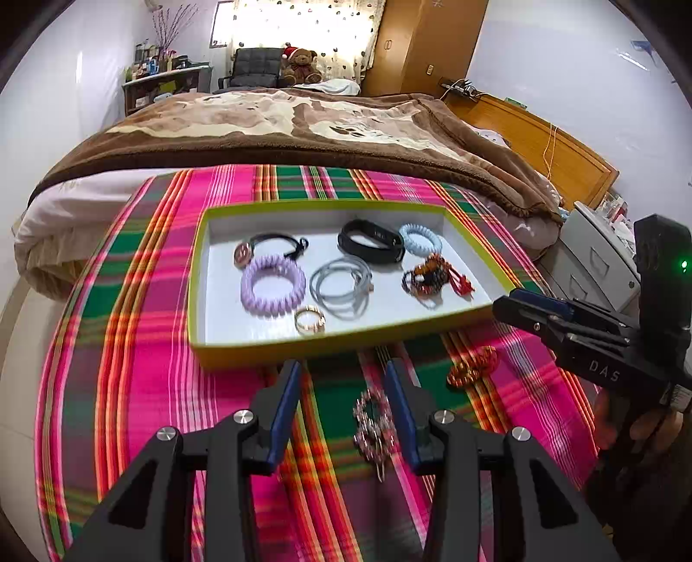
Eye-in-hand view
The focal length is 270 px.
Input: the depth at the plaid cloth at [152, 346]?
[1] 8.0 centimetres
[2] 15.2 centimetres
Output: 2
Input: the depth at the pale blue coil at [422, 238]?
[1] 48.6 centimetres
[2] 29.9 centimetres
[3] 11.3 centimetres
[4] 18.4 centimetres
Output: 2
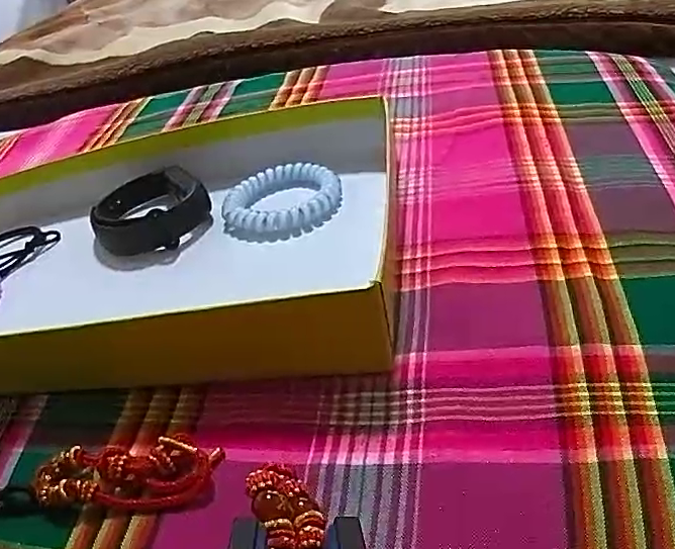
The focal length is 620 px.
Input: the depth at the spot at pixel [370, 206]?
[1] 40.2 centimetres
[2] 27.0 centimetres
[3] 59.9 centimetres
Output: 2
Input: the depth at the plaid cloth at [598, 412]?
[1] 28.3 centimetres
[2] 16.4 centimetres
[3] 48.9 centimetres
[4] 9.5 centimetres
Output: 2
